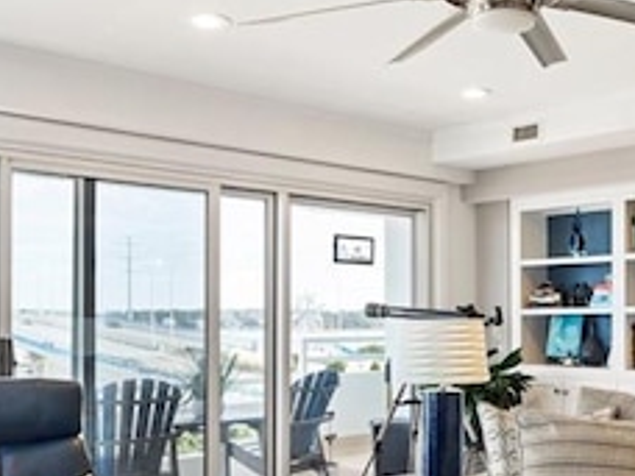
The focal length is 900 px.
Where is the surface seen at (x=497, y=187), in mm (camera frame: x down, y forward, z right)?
(-343, 6182, 1266)

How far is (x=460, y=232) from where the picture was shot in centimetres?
634

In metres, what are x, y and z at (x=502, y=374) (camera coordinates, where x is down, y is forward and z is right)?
(0.67, 4.32, 0.92)

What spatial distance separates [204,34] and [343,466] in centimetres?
290

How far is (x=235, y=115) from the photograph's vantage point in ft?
16.9

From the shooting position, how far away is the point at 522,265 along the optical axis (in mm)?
6036

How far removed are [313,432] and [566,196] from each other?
222cm

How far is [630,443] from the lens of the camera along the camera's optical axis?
2.93m

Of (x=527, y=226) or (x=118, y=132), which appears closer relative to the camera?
(x=118, y=132)

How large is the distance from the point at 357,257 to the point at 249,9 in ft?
8.19

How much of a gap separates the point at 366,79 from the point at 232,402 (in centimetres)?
197

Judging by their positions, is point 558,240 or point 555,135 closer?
point 555,135

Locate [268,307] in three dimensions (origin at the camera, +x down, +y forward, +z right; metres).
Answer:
(0.42, 5.41, -0.26)

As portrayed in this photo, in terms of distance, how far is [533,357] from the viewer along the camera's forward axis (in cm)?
603

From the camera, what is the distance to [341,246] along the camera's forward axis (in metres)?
5.84

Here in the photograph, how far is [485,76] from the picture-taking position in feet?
15.1

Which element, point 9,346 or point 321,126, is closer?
point 9,346

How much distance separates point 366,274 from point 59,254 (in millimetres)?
2046

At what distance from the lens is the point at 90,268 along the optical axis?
15.7ft

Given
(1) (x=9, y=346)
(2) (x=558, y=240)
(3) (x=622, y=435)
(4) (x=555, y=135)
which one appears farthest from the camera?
(2) (x=558, y=240)

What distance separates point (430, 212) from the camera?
20.4 ft

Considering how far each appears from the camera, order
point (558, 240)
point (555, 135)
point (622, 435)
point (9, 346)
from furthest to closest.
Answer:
point (558, 240)
point (555, 135)
point (9, 346)
point (622, 435)

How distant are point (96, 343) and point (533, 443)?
2546mm
